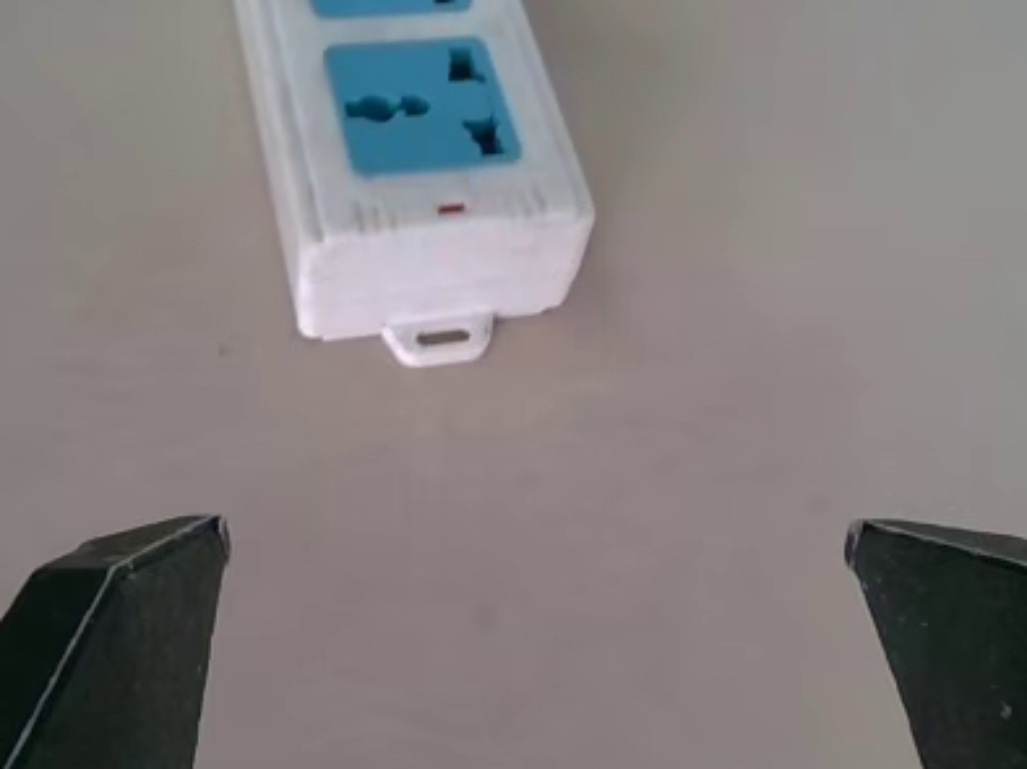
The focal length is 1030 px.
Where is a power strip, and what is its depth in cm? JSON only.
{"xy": [431, 202], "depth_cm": 19.1}
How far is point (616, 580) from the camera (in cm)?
20.6
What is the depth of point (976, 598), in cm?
8.2
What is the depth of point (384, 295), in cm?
20.1
